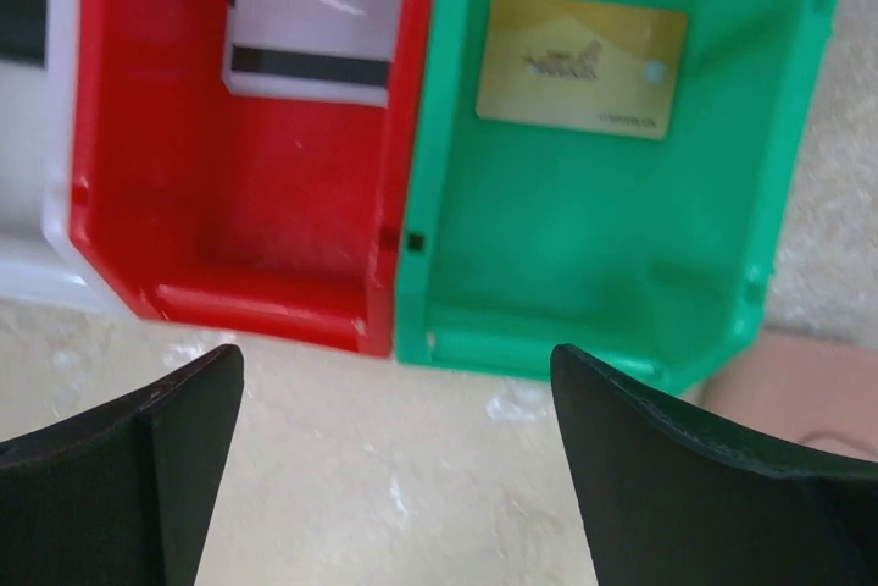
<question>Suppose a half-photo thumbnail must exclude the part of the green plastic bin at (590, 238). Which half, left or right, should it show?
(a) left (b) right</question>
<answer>(a) left</answer>
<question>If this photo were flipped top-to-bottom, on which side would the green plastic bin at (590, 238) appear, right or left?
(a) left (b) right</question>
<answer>(b) right</answer>
